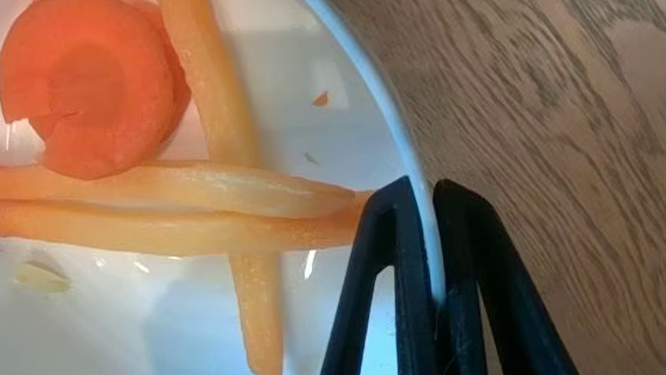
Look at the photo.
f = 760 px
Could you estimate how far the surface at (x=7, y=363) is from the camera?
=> ~6.2in
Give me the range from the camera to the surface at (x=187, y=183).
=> ~5.5in
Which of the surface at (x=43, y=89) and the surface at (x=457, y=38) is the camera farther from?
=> the surface at (x=457, y=38)
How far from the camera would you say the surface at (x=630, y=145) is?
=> ~20.7in
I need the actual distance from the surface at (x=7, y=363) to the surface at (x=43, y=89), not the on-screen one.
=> ~2.3in
